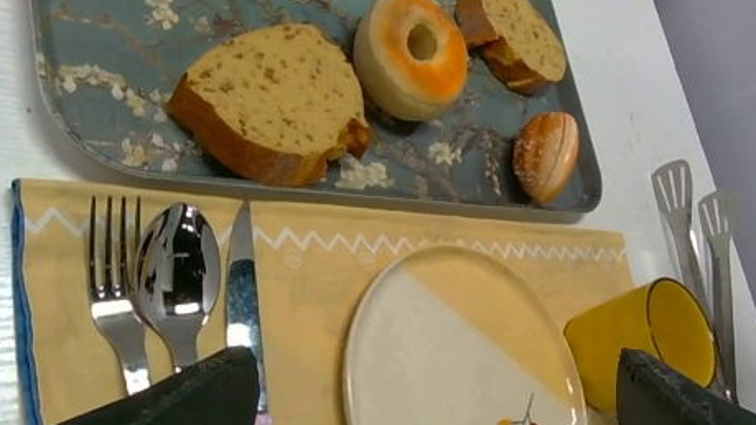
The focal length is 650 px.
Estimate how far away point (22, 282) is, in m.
0.273
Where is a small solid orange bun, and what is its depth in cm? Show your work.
Position in the image: (409, 51)
Endpoints: (368, 15), (454, 101)
Apparent size = √((454 − 368)² + (101 − 15)²) = 122 px
Physical size ≈ 7.8 cm
Distance from the camera = focal length × physical size / apparent size = 650 × 7.8 / 122 = 41.6 cm
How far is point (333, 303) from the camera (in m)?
0.380
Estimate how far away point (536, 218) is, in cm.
53.5
